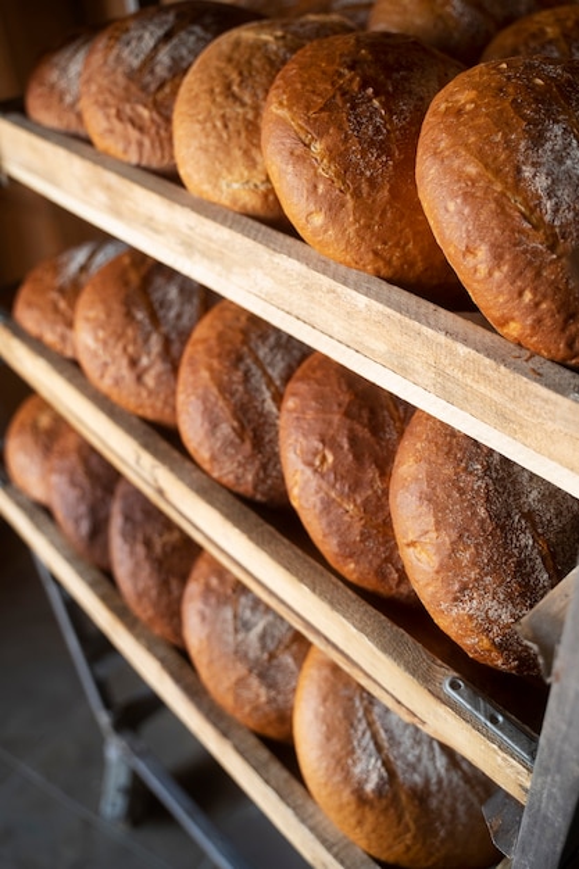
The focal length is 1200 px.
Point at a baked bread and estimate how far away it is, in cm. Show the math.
Pixel: (358, 153)
Opposite edges: (333, 36), (386, 292)
Size in pixels = √((386 − 333)² + (292 − 36)²) = 261 px
True size ≈ 24.0 cm
Distance = focal length × true size ÷ size in pixels = 1200 × 24.0 ÷ 261 = 110.3 cm
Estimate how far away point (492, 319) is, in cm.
98.8
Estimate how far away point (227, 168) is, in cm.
123.0
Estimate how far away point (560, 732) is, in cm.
95.2
